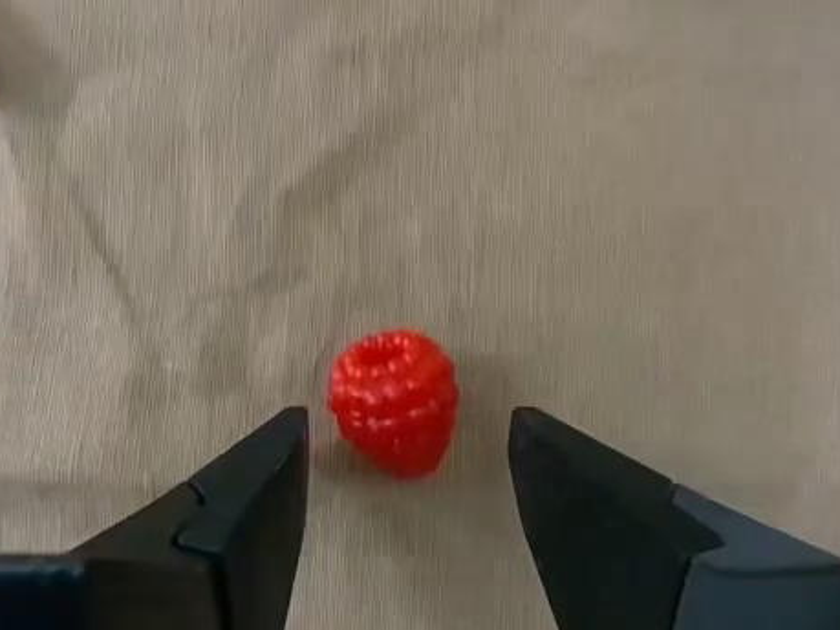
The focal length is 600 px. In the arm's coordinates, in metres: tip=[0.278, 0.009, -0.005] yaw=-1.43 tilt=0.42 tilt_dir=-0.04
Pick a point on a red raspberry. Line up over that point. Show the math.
Red raspberry: pixel (392, 398)
Where the gripper would land: (420, 438)
Gap right in the picture: about -0.006 m
Gap up in the picture: about 0.008 m
Picture right, in the arm's axes = (cos(yaw), sin(yaw)) = (cos(-1.43), sin(-1.43)) = (0.140, -0.990)
Picture up, in the arm's axes = (-sin(yaw), cos(yaw)) = (0.990, 0.140)
Move = gap right * picture right + gap up * picture up = -0.006 * (0.140, -0.990) + 0.008 * (0.990, 0.140) = (0.007, 0.007) m
Target = tip + move = (0.278, 0.009) + (0.007, 0.007) = (0.285, 0.016) m
Distance to move = sqrt(0.007^2 + 0.007^2) = 0.010 m
Lined up before moving (within 0.02 m)? 0.010 < 0.02, so yes
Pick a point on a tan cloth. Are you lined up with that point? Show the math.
Tan cloth: pixel (656, 218)
Where the gripper would land: (420, 438)
Gap right in the picture: about 0.051 m
Gap up in the picture: about 0.043 m
Picture right, in the arm's axes = (cos(yaw), sin(yaw)) = (cos(-1.43), sin(-1.43)) = (0.140, -0.990)
Picture up, in the arm's axes = (-sin(yaw), cos(yaw)) = (0.990, 0.140)
Move = gap right * picture right + gap up * picture up = 0.051 * (0.140, -0.990) + 0.043 * (0.990, 0.140) = (0.050, -0.044) m
Target = tip + move = (0.278, 0.009) + (0.050, -0.044) = (0.328, -0.035) m
Distance to move = sqrt(0.050^2 + (-0.044)^2) = 0.067 m
Lined up (within 0.02 m)? 0.067 >= 0.02, so no
